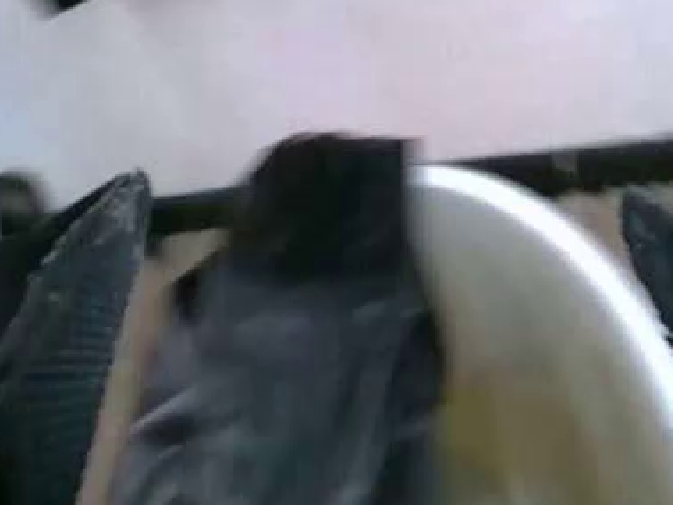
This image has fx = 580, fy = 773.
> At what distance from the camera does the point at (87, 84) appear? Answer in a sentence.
The camera is separated from the point at (87, 84) by 54.3 centimeters.
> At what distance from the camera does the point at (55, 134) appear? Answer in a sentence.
The camera is separated from the point at (55, 134) by 59.6 centimeters.
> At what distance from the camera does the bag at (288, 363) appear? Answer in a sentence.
The camera is separated from the bag at (288, 363) by 26.9 centimeters.
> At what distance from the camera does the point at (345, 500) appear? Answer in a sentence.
The camera is separated from the point at (345, 500) by 24.4 centimeters.
